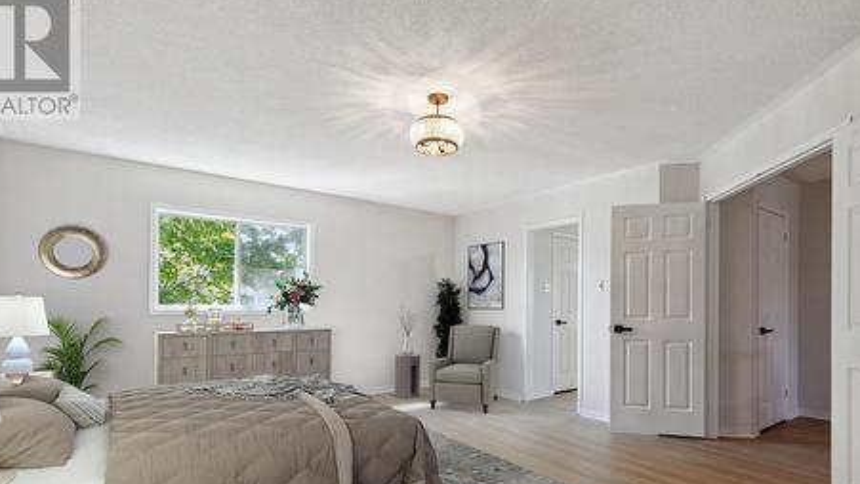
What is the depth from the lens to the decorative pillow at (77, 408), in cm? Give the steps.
Edges: (55, 398), (106, 419)
Physical size parallel to the image plane ~ 27.5 cm
Size in the image = sqrt((106 - 55)**2 + (419 - 398)**2) = 55 px
Focal length ~ 430 px
Depth = focal length * physical size / size in the image = 430 * 27.5 / 55 = 215.0 cm
